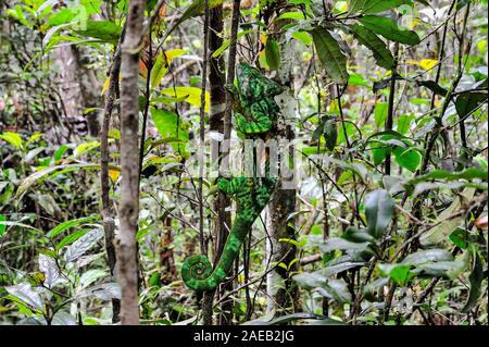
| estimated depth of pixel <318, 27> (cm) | 135.7 |
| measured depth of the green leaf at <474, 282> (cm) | 112.1 |
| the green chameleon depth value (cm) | 124.3 |
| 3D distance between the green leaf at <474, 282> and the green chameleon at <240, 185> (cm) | 37.8 |
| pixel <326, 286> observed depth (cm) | 110.6 |
